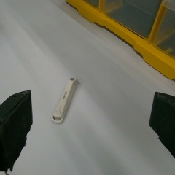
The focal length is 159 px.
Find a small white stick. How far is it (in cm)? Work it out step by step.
Pixel: (64, 99)
Edge pixels: (56, 122), (75, 78)
Span in pixels = sqrt((75 - 56)^2 + (122 - 78)^2) = 48 px
True span ≈ 6.9 cm
Distance = focal length * true span / span in pixels = 159 * 6.9 / 48 = 22.9 cm
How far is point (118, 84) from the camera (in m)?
0.24
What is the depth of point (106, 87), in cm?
23.6
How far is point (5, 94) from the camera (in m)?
0.25
